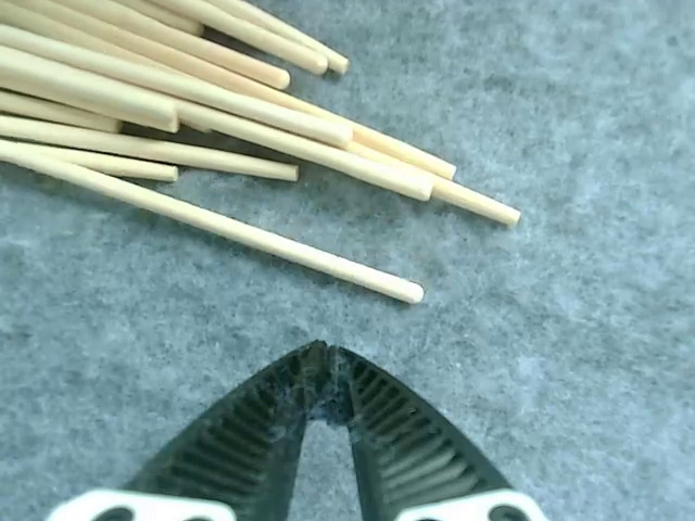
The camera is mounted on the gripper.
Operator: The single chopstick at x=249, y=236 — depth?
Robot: 13.9 cm
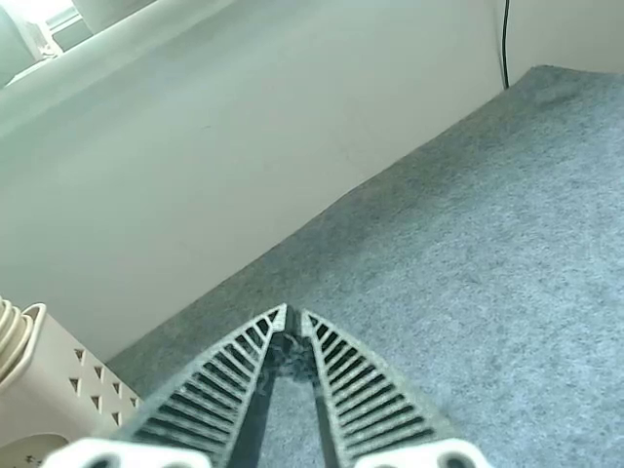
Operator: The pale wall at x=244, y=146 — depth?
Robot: 46.7 cm
